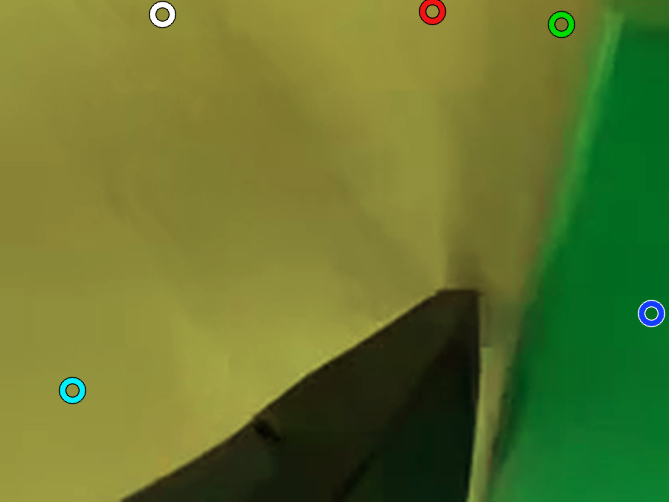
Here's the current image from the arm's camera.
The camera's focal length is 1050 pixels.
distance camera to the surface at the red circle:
96 millimeters
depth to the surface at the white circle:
103 millimeters
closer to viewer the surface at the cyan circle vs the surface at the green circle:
the surface at the green circle
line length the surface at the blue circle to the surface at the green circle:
28 millimeters
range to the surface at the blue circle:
89 millimeters
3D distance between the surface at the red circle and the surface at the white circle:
26 millimeters
